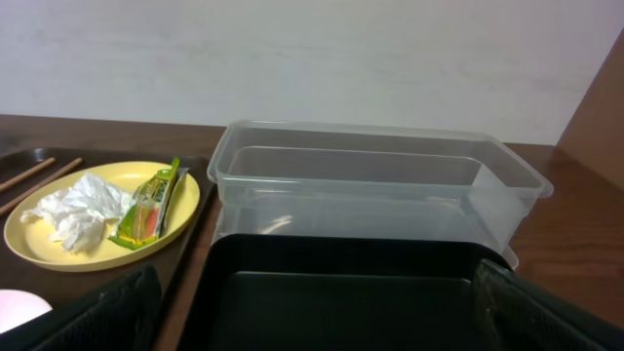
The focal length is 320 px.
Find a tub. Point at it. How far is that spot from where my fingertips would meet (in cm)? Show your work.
Where the fingertips would meet: at (308, 290), depth ≈ 9.5 cm
Tub: at (380, 185), depth ≈ 27.8 cm
Ahead = object depth - fingertip depth = 27.8 - 9.5 = 18.3 cm
Right of the fingertips ≈ 6.3 cm
Down from the fingertips ≈ -2.5 cm
Total distance = √(ahead² + right² + down²) = √(18.3² + 6.3² + (-2.5)²) = 19.5 cm
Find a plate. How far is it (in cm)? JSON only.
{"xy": [39, 244], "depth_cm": 30.7}
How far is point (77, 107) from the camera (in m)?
0.580
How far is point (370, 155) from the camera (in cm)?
39.2
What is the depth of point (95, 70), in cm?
54.5
